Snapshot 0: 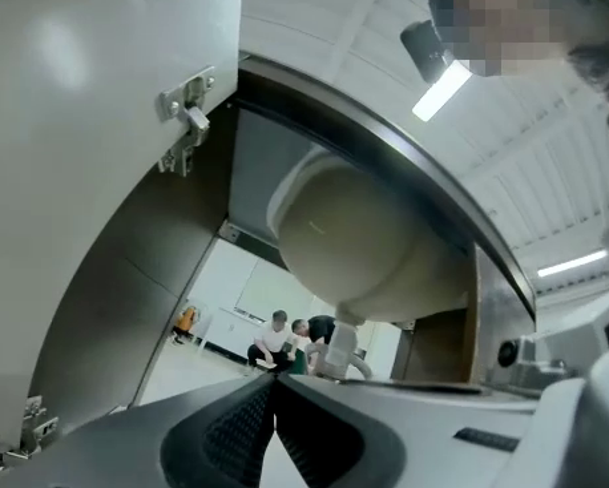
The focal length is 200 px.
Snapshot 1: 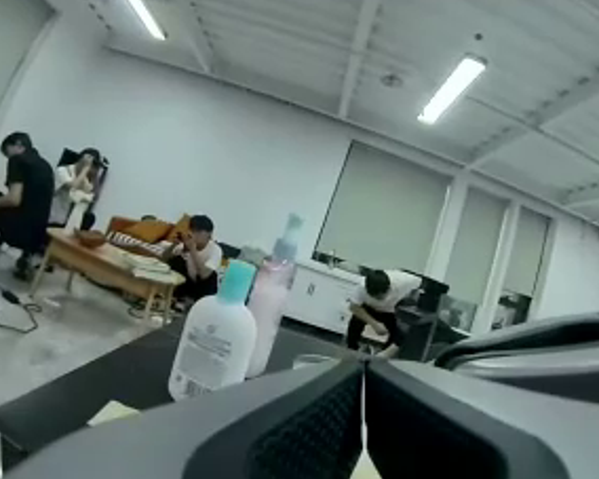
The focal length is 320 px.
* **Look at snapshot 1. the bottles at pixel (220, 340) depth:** 242 mm
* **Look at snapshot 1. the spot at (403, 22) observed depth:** 2132 mm
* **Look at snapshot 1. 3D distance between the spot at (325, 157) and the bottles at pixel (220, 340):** 4014 mm
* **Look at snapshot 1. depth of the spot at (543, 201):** 3836 mm
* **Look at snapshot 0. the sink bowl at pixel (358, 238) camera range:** 329 mm
